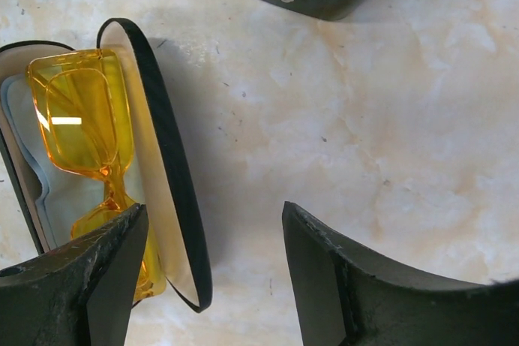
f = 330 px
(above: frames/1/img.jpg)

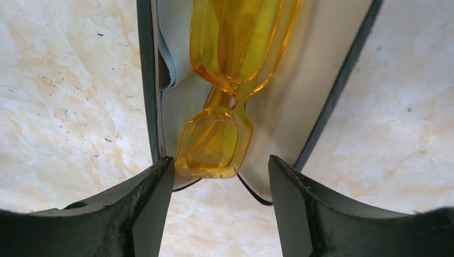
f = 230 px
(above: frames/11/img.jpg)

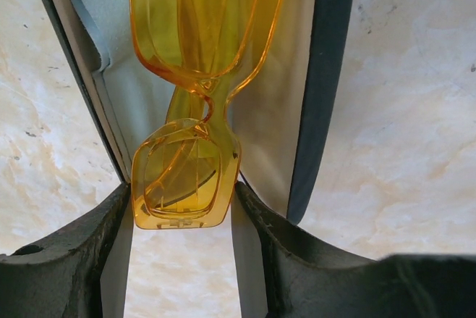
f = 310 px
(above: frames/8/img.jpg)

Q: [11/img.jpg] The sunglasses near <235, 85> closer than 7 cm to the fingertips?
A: yes
